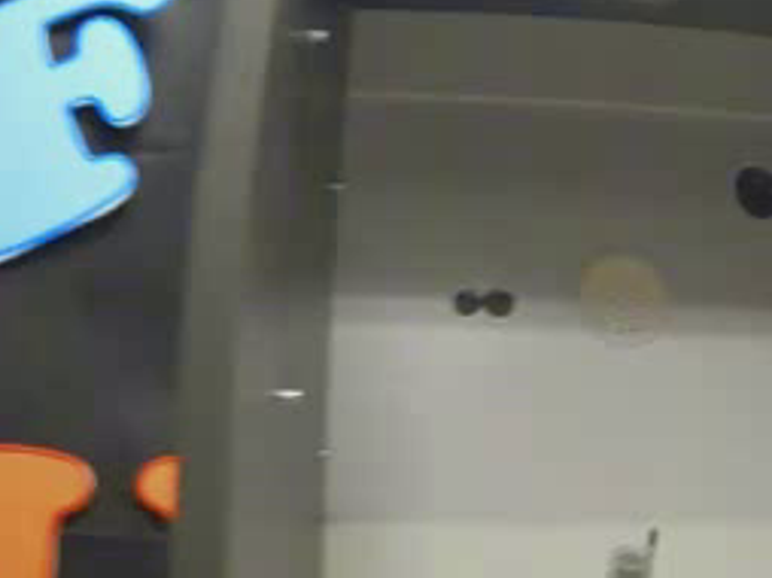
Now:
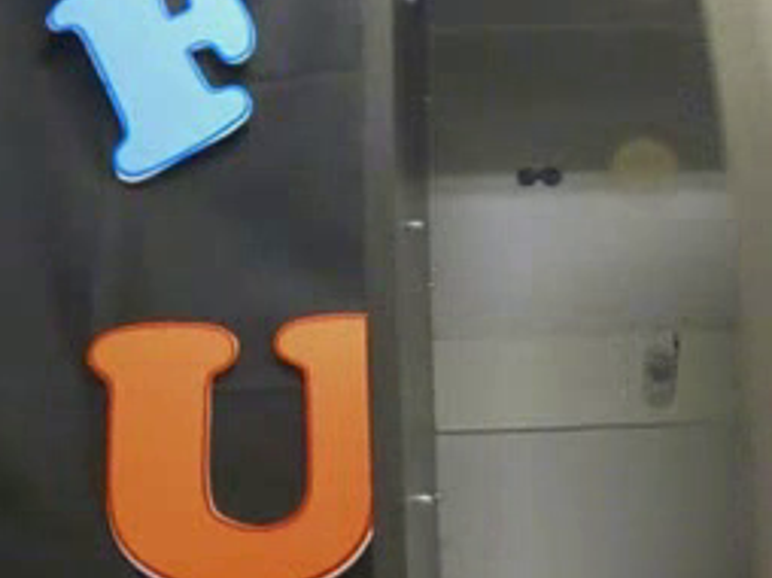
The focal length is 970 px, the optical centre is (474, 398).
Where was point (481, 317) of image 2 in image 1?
[387, 491]
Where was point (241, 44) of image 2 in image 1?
[131, 103]
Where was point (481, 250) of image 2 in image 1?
[393, 400]
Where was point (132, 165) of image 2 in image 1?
out of view
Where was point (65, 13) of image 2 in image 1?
out of view
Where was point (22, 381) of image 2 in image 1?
out of view
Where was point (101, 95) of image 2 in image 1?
out of view
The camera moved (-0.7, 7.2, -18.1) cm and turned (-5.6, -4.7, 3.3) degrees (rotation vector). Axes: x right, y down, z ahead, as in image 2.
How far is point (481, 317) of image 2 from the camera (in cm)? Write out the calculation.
In image 1: (387, 491)
Lens distortion: too large to triangulate
Depth by eye ≈ 69.2 cm
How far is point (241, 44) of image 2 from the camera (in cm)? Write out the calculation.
In image 1: (131, 103)
Lens distortion: too large to triangulate
Depth by eye ≈ 96.2 cm
